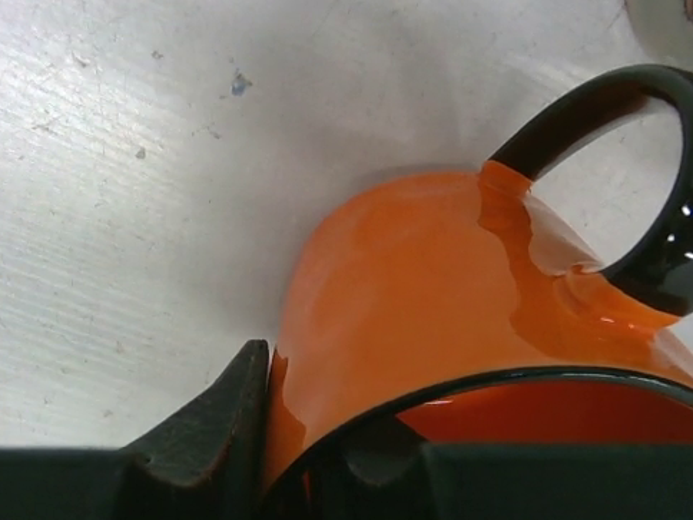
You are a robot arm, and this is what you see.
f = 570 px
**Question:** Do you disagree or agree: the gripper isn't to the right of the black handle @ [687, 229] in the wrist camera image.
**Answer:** agree

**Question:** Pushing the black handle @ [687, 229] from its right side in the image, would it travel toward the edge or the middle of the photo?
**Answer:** the middle

